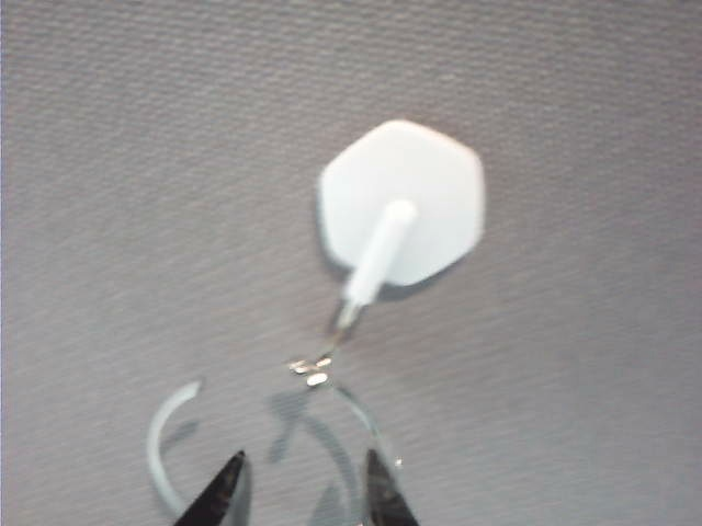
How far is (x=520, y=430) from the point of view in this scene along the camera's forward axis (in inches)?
4.60

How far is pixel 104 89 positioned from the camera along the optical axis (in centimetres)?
9.2

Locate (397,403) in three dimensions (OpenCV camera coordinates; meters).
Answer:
(0.009, 0.033, 0.117)

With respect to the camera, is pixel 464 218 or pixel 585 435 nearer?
pixel 464 218

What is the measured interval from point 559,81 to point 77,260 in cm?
10.2

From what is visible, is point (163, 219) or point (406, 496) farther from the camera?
point (406, 496)

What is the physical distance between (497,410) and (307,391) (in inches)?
1.74

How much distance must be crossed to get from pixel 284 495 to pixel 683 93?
0.415ft

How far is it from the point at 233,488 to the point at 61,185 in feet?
0.222

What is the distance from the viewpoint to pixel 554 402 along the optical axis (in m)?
0.113

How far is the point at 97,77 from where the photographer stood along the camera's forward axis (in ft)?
0.299

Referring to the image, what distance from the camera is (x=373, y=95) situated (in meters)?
0.088

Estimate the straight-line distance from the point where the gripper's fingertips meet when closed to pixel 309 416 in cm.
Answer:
2.5

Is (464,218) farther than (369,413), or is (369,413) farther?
(369,413)

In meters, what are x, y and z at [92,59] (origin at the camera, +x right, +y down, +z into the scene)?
(-0.047, -0.036, 0.090)

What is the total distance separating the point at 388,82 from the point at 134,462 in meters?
0.115

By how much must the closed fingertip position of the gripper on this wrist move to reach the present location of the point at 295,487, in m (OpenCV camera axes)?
(-0.007, 0.022, 0.035)

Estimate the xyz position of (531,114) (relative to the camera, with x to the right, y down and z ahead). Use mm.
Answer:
(30, -26, 87)

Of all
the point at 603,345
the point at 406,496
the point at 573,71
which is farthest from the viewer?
the point at 406,496

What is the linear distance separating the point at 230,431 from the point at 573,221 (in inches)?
3.66

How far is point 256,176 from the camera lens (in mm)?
96

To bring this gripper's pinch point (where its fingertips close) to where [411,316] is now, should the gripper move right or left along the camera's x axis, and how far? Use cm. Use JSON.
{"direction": "right", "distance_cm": 2.1}

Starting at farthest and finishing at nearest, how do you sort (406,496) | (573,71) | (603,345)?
(406,496)
(603,345)
(573,71)

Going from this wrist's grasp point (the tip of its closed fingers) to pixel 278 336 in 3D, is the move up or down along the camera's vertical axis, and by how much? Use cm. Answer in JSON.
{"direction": "up", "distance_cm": 2.0}

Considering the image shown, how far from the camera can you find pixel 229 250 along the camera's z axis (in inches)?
4.08

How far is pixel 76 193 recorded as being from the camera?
10.1 cm

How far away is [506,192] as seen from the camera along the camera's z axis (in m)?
0.094
